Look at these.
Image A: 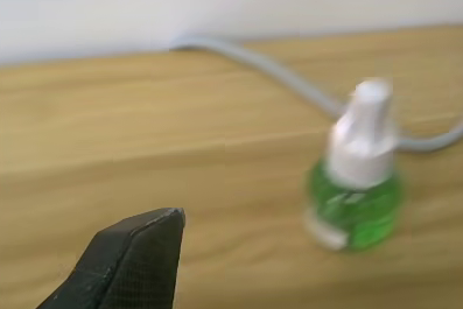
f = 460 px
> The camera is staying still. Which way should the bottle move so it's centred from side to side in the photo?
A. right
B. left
B
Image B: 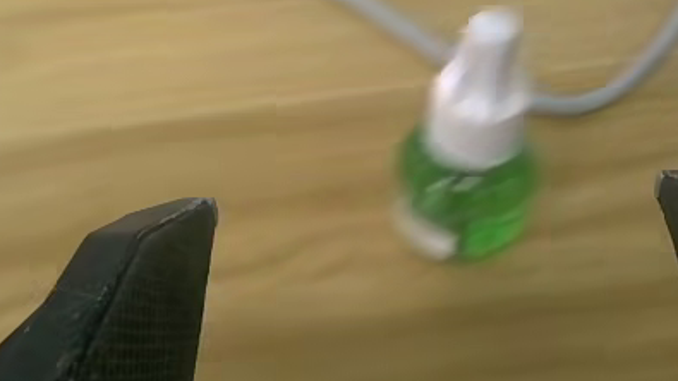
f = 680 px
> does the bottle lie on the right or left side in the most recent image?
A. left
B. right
B
